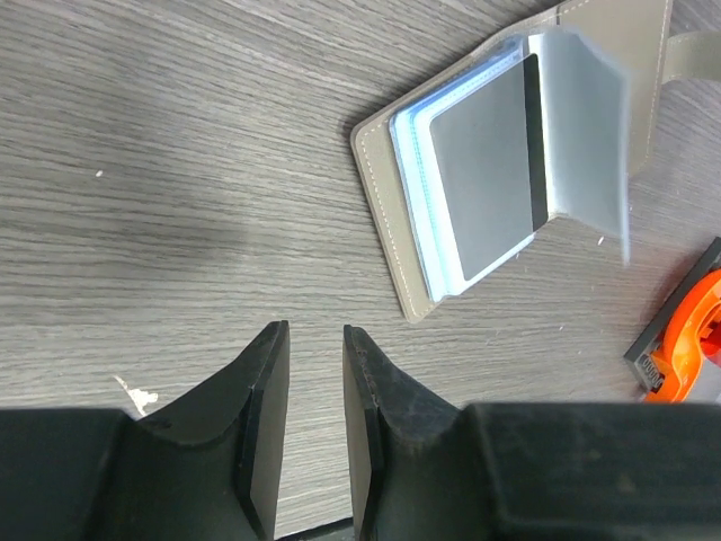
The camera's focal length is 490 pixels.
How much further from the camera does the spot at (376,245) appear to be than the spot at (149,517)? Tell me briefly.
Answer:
About 16.5cm further away.
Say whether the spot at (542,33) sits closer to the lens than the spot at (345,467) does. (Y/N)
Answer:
Y.
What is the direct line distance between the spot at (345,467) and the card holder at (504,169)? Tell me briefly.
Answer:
Straight line: 17.1cm.
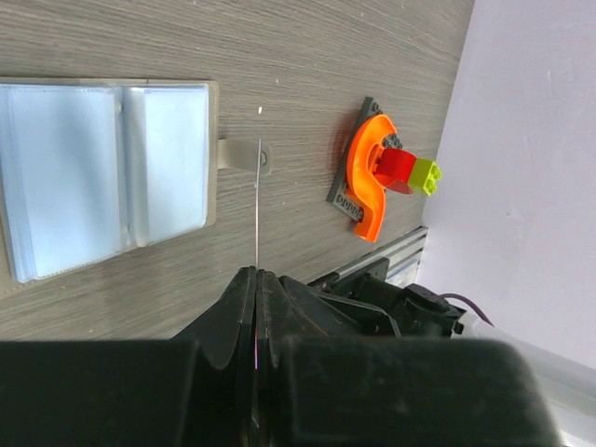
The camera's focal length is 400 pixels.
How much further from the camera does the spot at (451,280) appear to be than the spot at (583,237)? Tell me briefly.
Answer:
About 13.9cm further away.
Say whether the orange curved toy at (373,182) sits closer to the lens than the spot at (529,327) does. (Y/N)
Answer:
Y.
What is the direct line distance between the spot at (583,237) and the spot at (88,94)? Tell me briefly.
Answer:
Straight line: 75.6cm.
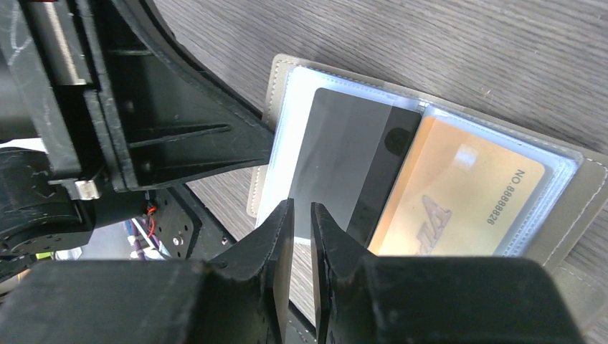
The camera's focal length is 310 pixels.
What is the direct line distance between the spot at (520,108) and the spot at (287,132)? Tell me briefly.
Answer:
Straight line: 10.5cm.
